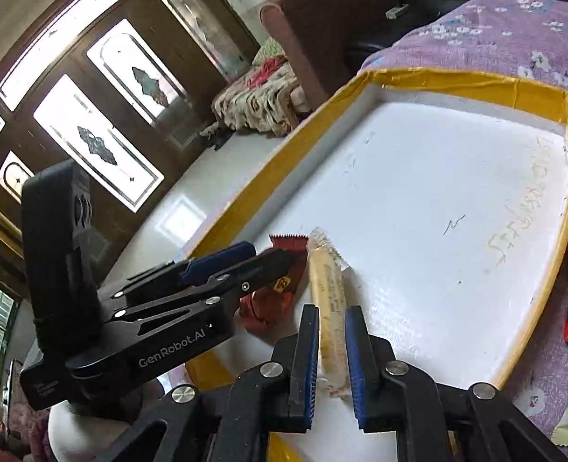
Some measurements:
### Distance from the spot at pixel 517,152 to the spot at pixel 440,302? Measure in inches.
5.5 inches

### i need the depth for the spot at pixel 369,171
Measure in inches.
9.3 inches

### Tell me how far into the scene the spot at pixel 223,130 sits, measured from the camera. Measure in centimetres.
273.3 centimetres

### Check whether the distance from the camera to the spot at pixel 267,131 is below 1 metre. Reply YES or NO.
NO

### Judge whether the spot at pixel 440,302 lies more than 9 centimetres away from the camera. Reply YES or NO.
YES

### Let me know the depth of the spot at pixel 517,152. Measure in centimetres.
16.1 centimetres

